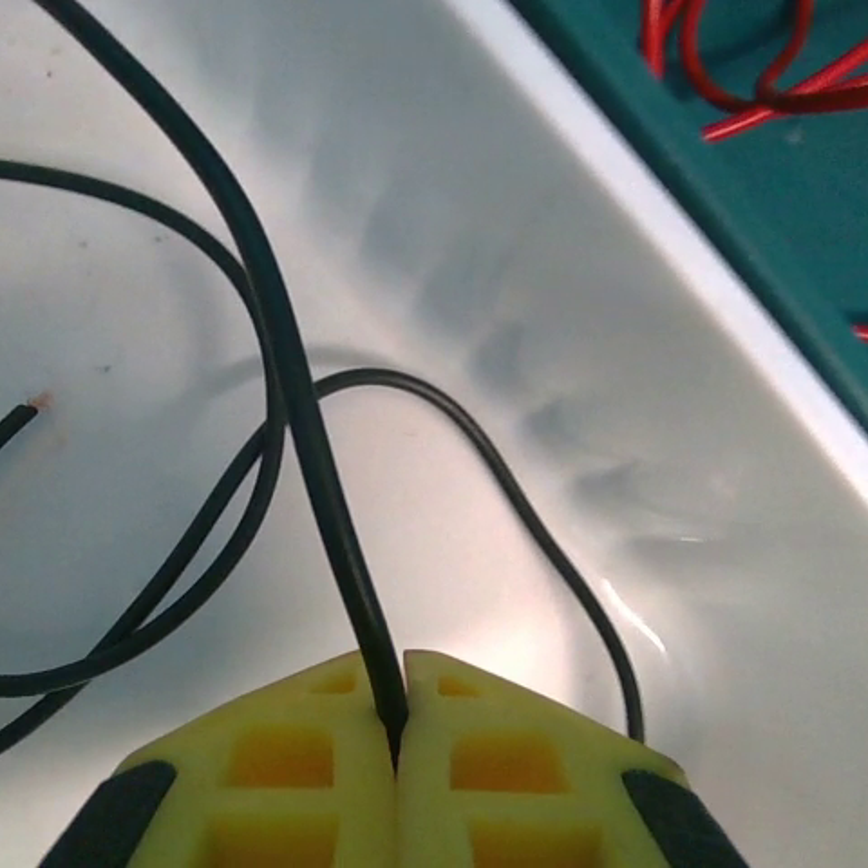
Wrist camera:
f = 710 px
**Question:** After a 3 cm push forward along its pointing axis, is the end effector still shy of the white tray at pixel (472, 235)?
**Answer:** Yes

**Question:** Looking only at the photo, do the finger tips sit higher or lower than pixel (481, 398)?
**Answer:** Lower

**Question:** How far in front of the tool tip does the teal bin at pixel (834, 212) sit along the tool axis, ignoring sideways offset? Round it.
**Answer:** 10 cm

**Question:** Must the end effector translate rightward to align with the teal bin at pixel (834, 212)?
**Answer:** Yes

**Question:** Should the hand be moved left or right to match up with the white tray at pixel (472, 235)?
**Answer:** Right

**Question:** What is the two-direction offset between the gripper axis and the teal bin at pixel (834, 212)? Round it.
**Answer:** 10 cm to the right, then 5 cm up

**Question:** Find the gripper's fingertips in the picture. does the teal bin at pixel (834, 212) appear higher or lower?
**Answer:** Higher

